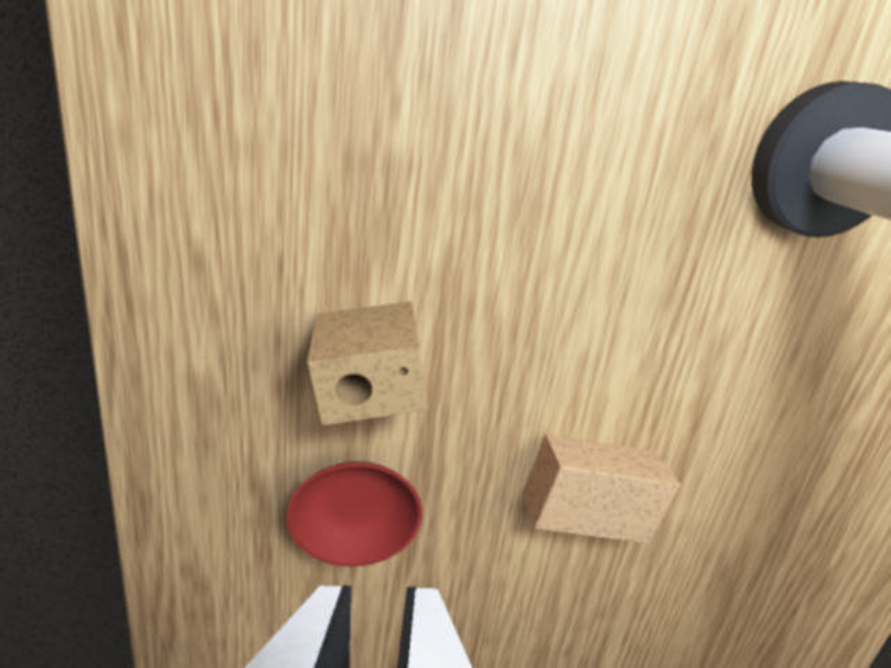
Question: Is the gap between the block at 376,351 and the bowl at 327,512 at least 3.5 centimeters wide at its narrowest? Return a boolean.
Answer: True

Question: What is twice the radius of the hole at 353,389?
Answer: ~2.0 centimeters.

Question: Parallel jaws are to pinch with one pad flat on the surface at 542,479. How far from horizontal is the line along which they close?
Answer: ~0°.

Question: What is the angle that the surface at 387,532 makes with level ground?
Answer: ~46°.

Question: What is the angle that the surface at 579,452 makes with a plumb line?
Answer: ~0°.

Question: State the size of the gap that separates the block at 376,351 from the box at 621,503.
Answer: ~11.4 centimeters.

